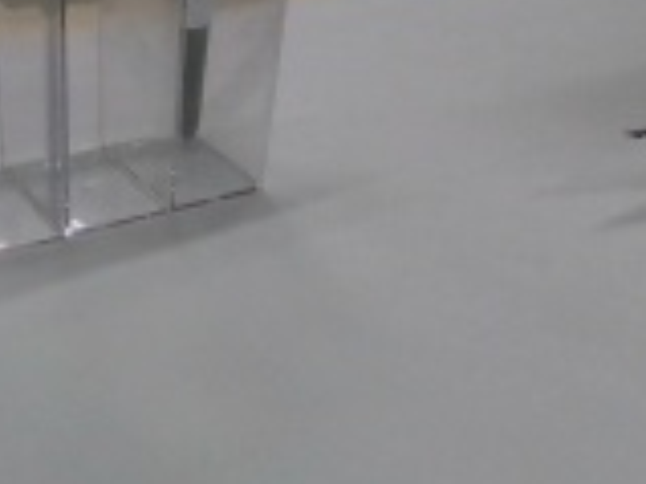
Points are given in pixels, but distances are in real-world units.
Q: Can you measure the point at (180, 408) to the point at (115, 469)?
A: I'd say 28 millimetres.
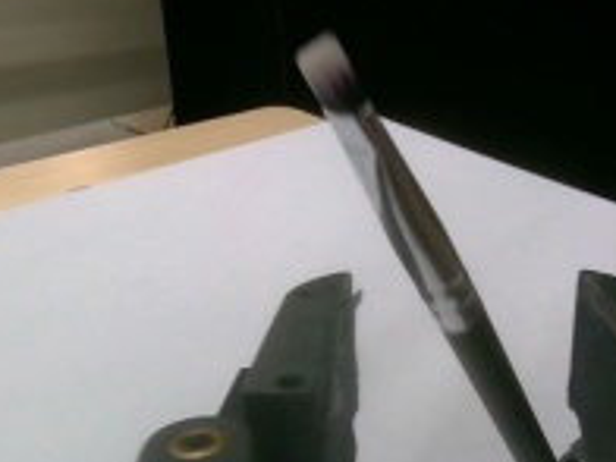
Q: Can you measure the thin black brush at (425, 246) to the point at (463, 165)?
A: I'd say 463 millimetres.
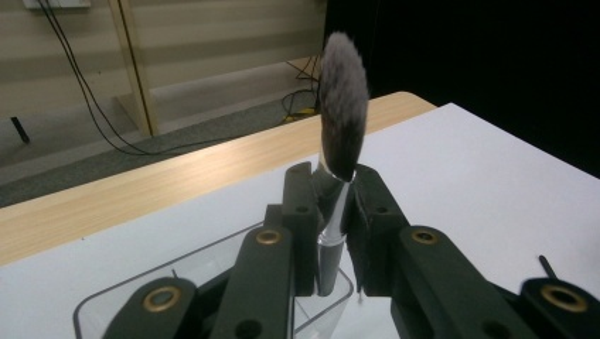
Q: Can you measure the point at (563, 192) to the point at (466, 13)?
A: I'd say 824 millimetres.
